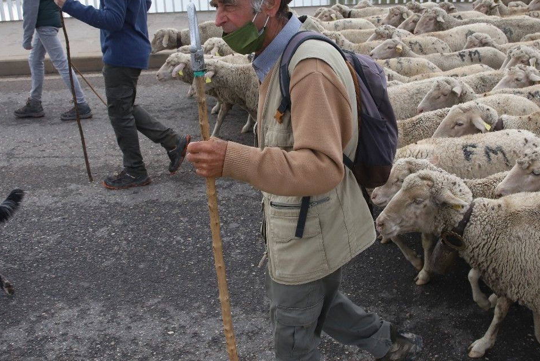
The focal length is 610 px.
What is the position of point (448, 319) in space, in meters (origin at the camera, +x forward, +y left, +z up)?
(3.61, -1.06, -0.82)

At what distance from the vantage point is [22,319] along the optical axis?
152 inches

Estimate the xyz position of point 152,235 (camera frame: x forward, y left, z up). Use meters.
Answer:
(4.75, 0.89, -0.41)

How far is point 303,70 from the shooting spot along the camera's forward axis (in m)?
1.97

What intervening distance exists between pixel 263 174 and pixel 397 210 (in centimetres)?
171

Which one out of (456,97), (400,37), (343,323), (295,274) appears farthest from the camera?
(400,37)

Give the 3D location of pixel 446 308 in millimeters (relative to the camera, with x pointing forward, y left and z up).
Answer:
(3713, -1083, -783)

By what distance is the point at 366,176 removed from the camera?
92.0 inches

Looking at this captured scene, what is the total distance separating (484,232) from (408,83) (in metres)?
2.85

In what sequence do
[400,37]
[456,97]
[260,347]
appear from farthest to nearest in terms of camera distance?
[400,37] → [456,97] → [260,347]

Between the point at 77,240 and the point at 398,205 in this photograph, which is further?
the point at 77,240

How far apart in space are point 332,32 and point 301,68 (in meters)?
6.02

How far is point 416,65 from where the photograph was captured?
6.79 m

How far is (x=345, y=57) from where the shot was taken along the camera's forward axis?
220 cm

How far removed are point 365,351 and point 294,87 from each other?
6.20 feet

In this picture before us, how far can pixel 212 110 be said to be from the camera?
8.00 metres

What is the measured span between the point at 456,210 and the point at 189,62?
15.9 ft

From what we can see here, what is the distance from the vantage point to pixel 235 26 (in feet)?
7.00

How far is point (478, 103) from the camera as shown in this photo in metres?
5.00

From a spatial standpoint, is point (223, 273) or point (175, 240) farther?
point (175, 240)

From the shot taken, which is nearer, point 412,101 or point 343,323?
point 343,323

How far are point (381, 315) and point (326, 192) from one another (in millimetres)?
1915

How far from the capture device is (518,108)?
5.17 meters
